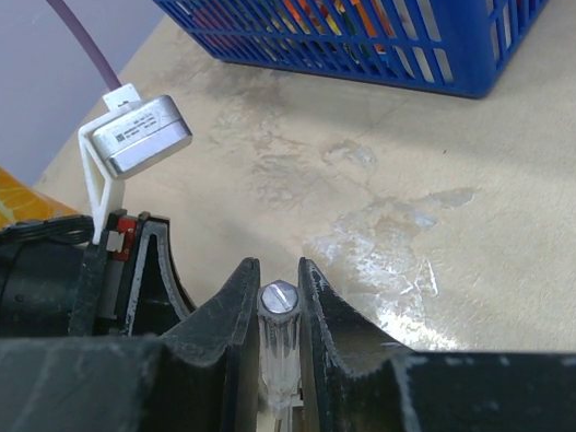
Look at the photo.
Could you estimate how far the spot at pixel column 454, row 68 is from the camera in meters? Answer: 0.264 m.
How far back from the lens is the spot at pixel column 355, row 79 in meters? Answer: 0.351 m.
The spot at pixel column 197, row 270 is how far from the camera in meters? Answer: 0.342 m.
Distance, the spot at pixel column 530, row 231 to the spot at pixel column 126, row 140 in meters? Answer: 0.209 m.
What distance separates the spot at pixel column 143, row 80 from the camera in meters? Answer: 0.585 m.
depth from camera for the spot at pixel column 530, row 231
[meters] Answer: 0.227 m.
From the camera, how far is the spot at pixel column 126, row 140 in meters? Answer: 0.194 m.
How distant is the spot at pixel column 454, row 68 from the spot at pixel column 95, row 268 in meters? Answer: 0.232 m.
